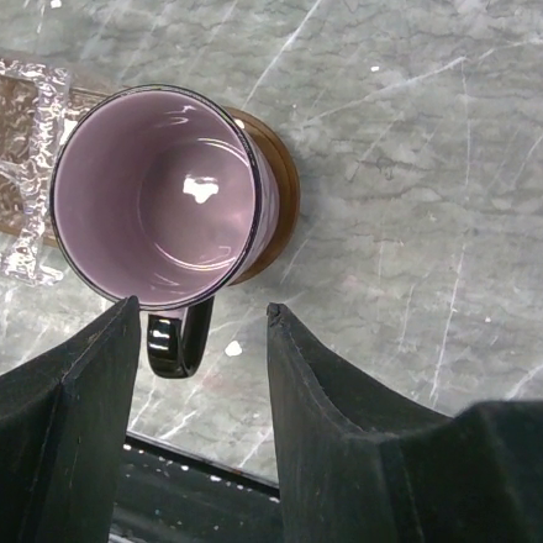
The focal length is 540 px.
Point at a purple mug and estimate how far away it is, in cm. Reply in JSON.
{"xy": [165, 194], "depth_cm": 29.4}
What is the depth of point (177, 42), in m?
0.32
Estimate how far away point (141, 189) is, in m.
0.29
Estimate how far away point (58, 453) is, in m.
0.07
